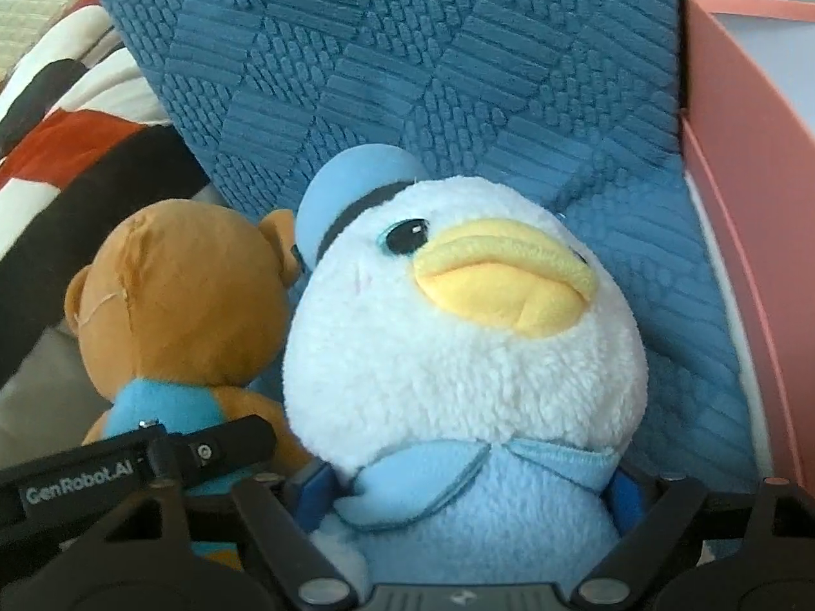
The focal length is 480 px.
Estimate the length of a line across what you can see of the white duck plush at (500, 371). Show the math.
True size ≈ 9.5 cm
Opposite edges: (284, 371), (646, 371)
Size in pixels = 646 - 284 = 362 px
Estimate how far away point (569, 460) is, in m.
0.101
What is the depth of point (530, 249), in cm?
10.7
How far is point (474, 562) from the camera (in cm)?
9.0
